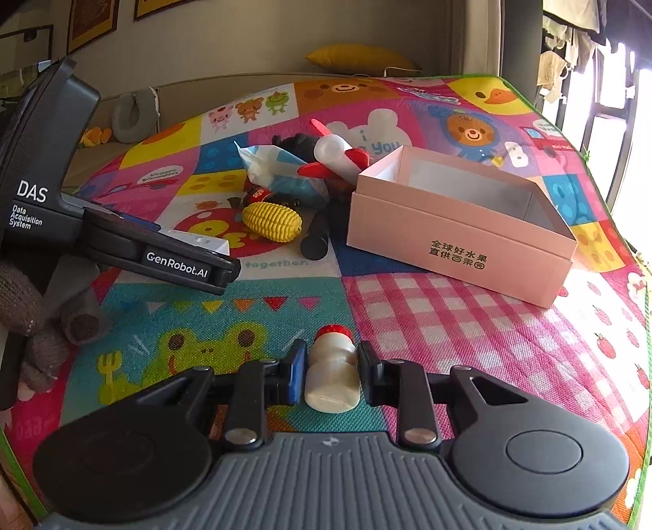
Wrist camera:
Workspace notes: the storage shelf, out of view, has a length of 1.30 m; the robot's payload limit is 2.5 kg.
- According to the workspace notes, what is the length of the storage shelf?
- 1.30 m
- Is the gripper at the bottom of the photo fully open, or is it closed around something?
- Closed around something
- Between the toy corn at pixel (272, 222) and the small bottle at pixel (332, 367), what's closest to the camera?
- the small bottle
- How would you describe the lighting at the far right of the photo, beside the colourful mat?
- Very bright and overexposed
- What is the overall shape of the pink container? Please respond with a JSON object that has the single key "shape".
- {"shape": "rectangular"}
